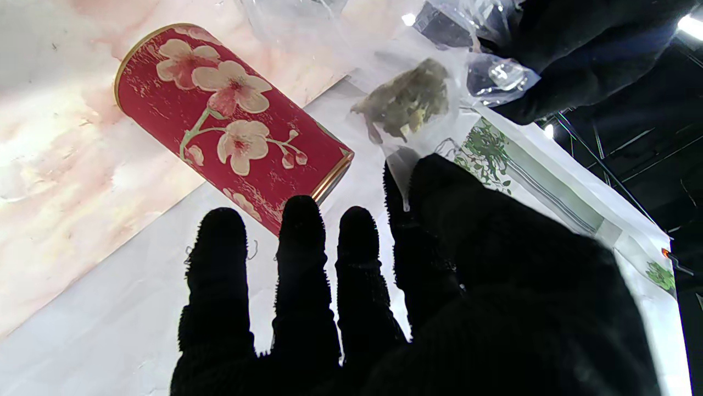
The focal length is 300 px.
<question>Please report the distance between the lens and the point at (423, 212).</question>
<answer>8.9 centimeters.</answer>
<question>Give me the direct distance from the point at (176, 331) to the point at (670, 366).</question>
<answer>94.9 centimeters.</answer>
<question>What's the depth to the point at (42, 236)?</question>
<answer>25.7 centimeters.</answer>
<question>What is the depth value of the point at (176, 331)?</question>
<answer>35.9 centimeters.</answer>
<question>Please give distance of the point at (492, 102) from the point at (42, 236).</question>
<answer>36.9 centimeters.</answer>
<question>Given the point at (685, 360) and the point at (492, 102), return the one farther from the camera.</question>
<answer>The point at (685, 360).</answer>
